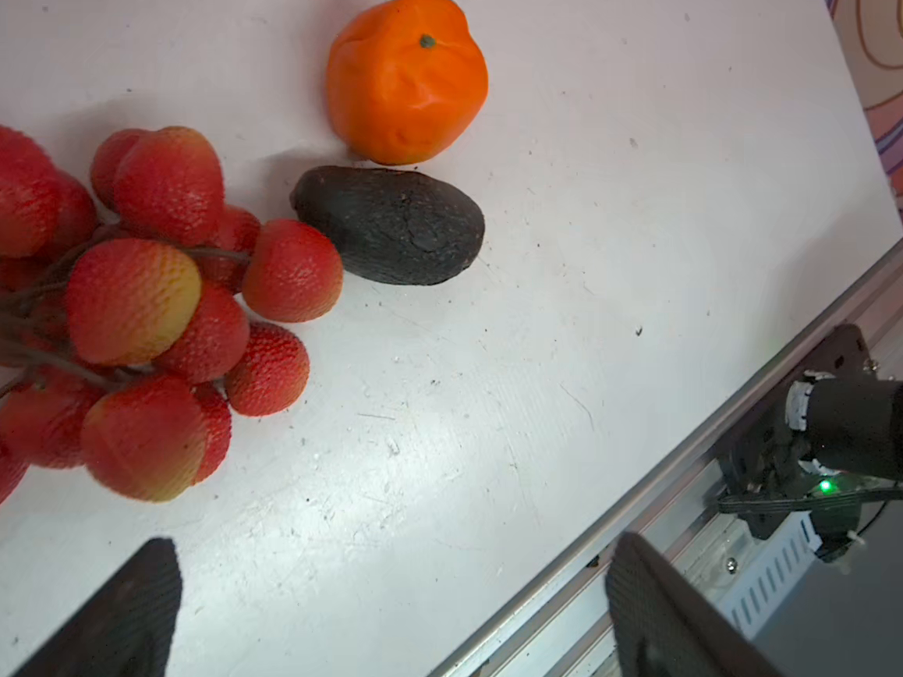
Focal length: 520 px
<question>Pulled directly away from the camera, would the dark avocado lead the way ahead of the red grapes at (119, 315)?</question>
<answer>Yes</answer>
<question>If one arm comes in from the left edge of the photo and another from the right, which arm is nearer to the red grapes at (119, 315), left or right?</question>
<answer>Left</answer>
<question>If this photo were mirrored horizontally, on which side of the red grapes at (119, 315) would the gripper appear, right or left?</question>
<answer>Left</answer>
<question>With a depth crop keeping only points farther than some threshold, which of the red grapes at (119, 315) or the dark avocado could be kept while the other is removed?</question>
<answer>The dark avocado</answer>
